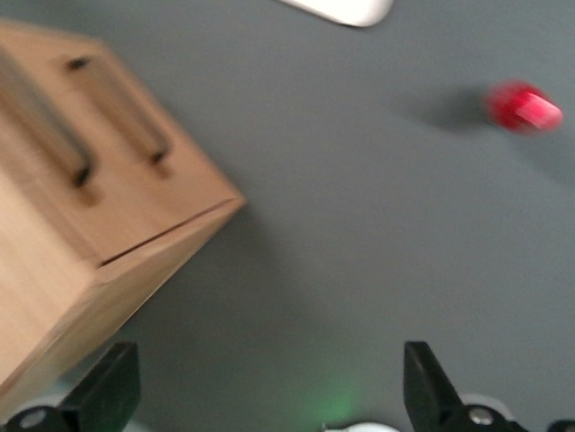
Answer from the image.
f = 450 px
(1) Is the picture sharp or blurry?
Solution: The picture is somewhat blurry.
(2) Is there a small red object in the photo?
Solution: Yes, there is a small red object near the right side.
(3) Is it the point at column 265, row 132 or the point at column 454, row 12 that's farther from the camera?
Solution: point at column 265, row 132
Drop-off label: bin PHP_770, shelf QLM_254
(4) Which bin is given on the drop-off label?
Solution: Bin PHP_770
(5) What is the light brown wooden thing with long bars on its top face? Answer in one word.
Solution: Cabinet
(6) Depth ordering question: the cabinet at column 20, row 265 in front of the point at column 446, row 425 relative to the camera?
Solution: no
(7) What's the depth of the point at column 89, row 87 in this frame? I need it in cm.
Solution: 56
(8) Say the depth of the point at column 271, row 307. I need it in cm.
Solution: 72
